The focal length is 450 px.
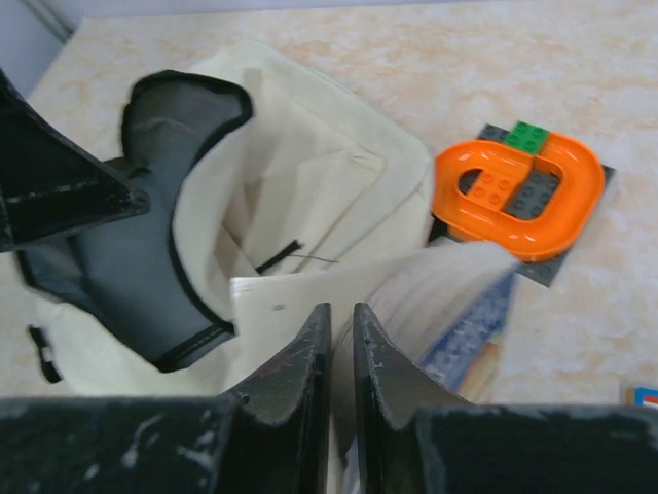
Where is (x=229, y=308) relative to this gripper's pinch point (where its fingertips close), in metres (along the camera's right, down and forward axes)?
(-0.085, 0.028, 0.217)

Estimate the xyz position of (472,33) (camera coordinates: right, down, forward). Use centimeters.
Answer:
(17.0, -25.2, 51.5)

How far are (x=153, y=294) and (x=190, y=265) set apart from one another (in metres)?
0.13

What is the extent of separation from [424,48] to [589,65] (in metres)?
0.18

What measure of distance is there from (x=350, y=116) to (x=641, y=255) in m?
0.28

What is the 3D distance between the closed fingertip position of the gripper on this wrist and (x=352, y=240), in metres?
0.23

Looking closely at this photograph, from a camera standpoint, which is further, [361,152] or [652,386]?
[361,152]

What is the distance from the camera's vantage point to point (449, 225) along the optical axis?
0.38 metres

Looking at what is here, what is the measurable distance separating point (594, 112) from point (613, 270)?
0.17 metres

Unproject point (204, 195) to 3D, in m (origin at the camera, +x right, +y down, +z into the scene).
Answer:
(-0.090, -0.038, 0.329)

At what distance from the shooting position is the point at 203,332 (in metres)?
0.40

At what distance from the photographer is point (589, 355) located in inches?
12.90

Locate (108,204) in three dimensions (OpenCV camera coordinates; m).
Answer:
(-0.121, -0.023, 0.252)

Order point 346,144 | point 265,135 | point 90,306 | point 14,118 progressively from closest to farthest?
point 14,118 → point 90,306 → point 346,144 → point 265,135

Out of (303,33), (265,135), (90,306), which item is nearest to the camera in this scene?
(90,306)

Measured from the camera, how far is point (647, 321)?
326 millimetres

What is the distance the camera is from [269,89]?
49.4cm

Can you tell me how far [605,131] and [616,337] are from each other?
20.3 cm

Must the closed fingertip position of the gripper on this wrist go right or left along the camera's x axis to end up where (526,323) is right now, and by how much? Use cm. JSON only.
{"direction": "right", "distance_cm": 15.6}

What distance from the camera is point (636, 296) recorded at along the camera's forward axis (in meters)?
0.34

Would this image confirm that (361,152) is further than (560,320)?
Yes

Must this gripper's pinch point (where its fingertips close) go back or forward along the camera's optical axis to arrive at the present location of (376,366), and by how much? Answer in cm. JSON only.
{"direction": "back", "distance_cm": 5.9}

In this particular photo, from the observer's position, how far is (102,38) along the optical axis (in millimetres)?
731

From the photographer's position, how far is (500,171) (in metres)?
0.40

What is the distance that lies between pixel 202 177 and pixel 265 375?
0.26 m

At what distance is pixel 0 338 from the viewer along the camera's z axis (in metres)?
0.50

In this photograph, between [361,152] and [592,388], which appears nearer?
[592,388]
